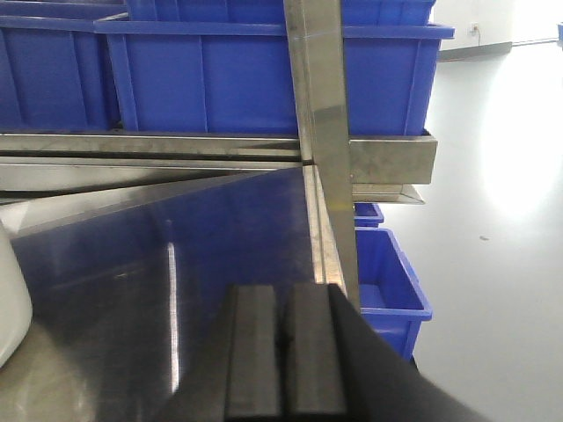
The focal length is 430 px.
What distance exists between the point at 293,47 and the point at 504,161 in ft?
7.31

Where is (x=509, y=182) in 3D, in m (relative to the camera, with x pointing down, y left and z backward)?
(-0.061, -1.106, -2.167)

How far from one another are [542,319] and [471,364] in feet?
1.00

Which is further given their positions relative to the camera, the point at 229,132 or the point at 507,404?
the point at 507,404

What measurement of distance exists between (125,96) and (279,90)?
0.20m

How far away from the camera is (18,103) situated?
2.114 ft

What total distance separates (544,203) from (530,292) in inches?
27.04

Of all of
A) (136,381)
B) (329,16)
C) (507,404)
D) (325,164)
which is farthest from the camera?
(507,404)

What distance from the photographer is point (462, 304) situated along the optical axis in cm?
139.5

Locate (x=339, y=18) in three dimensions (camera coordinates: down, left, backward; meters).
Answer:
(-0.192, -0.062, -0.482)

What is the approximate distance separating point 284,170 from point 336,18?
189 millimetres

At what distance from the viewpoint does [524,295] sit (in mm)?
1413

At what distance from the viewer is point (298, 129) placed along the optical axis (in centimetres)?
54.8

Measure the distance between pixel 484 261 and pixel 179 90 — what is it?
4.533ft

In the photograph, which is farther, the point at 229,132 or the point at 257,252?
the point at 229,132

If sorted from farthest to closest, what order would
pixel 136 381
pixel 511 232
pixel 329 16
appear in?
pixel 511 232
pixel 329 16
pixel 136 381

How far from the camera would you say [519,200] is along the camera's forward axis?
1992mm

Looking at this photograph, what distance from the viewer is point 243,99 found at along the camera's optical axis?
23.06 inches

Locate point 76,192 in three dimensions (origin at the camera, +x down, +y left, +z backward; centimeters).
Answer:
(-0.3, 27.8, -59.7)

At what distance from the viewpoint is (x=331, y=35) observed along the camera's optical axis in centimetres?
48.9

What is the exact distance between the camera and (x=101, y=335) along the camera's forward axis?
299mm

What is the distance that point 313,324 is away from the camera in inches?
3.85

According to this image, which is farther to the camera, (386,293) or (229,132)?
(386,293)
